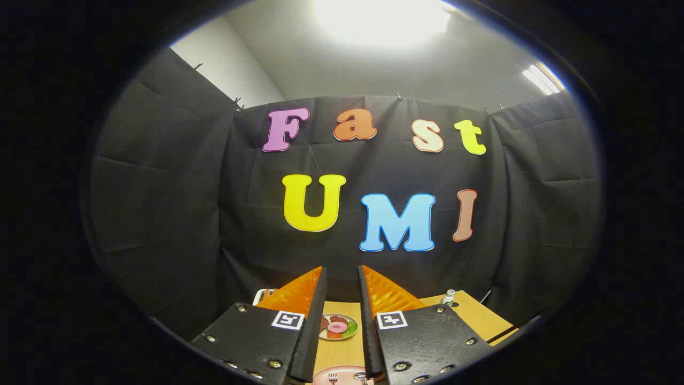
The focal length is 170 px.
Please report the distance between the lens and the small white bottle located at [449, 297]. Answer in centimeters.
Close to 54.0 cm.
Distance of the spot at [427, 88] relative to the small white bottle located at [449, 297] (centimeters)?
Close to 179.2 cm.
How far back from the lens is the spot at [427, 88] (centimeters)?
About 117.0 cm from the camera.
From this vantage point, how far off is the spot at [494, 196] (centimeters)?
77.4 cm or so.
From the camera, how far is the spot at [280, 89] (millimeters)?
Its depth is about 1597 mm.
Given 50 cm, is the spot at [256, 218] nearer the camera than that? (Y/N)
N
